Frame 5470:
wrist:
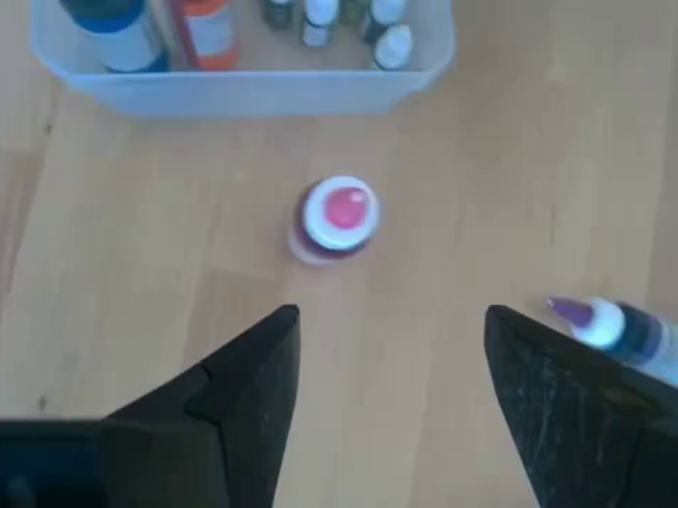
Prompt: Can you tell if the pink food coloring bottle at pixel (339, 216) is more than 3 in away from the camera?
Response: yes

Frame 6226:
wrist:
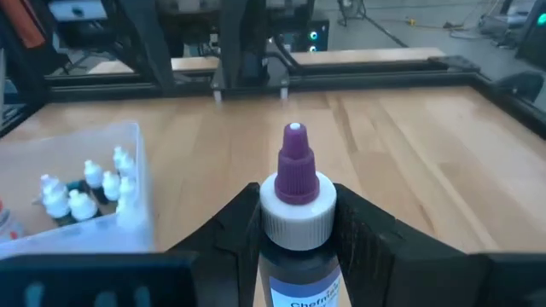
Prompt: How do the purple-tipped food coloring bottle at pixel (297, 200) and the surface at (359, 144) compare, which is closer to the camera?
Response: the purple-tipped food coloring bottle at pixel (297, 200)

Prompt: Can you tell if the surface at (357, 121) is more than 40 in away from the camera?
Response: no

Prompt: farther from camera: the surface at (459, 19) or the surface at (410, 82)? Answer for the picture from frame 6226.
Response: the surface at (459, 19)

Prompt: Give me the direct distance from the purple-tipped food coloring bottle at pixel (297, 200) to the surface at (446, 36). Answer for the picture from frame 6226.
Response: roughly 162.8 in

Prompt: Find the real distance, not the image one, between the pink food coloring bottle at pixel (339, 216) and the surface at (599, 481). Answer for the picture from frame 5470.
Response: roughly 4.9 in

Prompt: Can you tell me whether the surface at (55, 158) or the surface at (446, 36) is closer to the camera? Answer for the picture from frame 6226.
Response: the surface at (55, 158)

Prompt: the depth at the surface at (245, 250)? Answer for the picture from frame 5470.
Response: roughly 10.2 in

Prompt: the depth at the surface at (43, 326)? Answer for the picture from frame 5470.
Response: roughly 9.4 in

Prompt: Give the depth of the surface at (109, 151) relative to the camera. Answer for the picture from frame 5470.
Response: roughly 9.8 in

